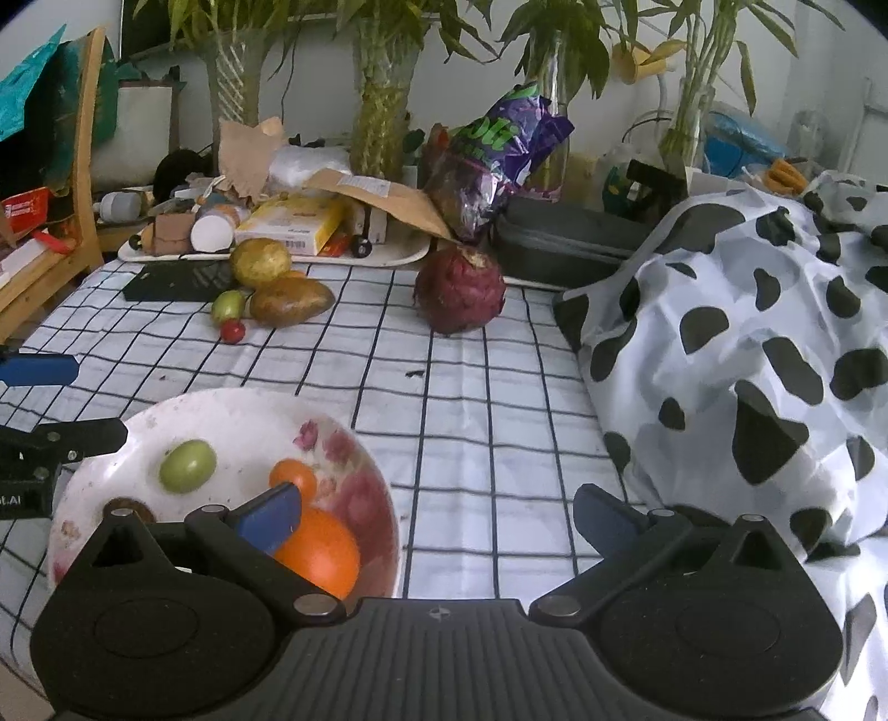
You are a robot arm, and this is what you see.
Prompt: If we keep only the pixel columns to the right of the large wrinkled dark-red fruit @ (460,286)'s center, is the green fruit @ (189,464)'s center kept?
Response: no

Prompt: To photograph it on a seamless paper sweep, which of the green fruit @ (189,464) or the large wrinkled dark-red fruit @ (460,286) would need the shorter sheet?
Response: the green fruit

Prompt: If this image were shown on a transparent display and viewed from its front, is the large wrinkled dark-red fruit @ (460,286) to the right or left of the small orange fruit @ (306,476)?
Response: right

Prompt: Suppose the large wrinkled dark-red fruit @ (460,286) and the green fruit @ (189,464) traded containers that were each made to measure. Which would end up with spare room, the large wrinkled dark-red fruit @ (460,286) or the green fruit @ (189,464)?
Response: the green fruit

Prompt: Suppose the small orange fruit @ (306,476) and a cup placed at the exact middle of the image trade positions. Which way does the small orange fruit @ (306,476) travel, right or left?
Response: right

